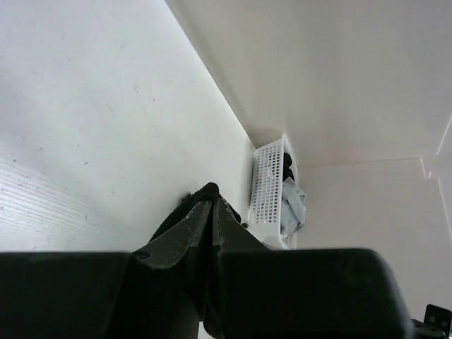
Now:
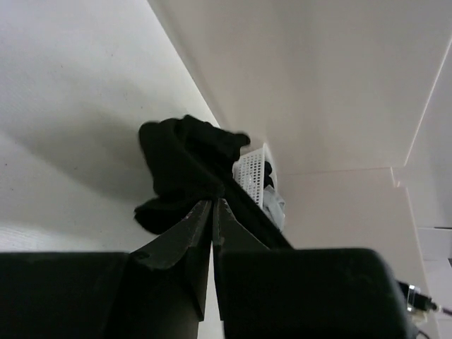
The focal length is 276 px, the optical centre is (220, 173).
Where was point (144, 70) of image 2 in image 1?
[155, 62]
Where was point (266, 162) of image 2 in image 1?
[286, 153]
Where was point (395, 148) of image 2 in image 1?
[426, 137]
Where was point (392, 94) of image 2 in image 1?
[423, 78]
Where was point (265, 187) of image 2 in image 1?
[285, 179]
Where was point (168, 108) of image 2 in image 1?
[182, 101]
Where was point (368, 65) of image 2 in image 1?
[395, 46]
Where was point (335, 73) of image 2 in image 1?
[359, 57]
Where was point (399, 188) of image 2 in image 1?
[430, 180]
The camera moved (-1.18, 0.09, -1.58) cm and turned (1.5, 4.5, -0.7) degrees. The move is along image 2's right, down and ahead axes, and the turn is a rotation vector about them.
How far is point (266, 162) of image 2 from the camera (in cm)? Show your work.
In image 1: (286, 153)
Lens distortion: small
Without the rotation = (286, 153) rotated by (-1.5, -4.5, 0.7) degrees = (264, 161)
Parallax in x = 264 - 266 = -2 px, too small to triangulate
Depth ≈ 95.6 cm
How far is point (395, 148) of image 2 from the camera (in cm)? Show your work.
In image 1: (426, 137)
Lens distortion: small
Without the rotation = (426, 137) rotated by (-1.5, -4.5, 0.7) degrees = (394, 148)
Parallax in x = 394 - 395 = -1 px, too small to triangulate
Depth ≈ 85.8 cm
